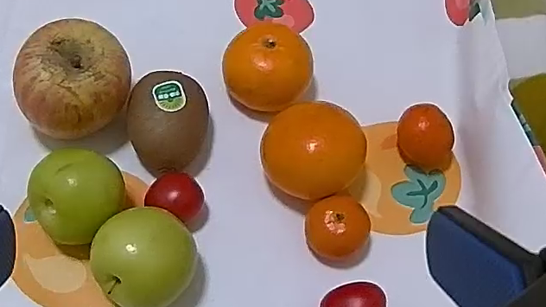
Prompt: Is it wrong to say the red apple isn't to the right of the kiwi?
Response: no

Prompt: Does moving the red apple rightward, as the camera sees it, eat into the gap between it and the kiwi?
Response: yes

